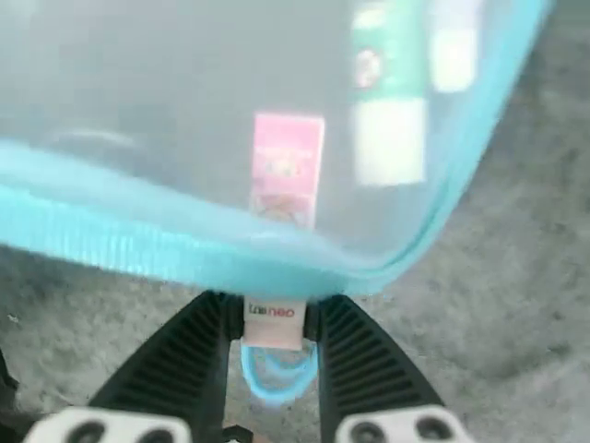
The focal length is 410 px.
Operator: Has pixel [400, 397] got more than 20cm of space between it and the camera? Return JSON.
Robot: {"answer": false}
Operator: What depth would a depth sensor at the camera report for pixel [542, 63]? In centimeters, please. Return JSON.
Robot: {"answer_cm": 16.5}
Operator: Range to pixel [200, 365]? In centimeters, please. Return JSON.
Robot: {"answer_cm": 9.1}
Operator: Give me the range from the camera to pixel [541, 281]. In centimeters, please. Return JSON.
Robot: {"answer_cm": 21.1}
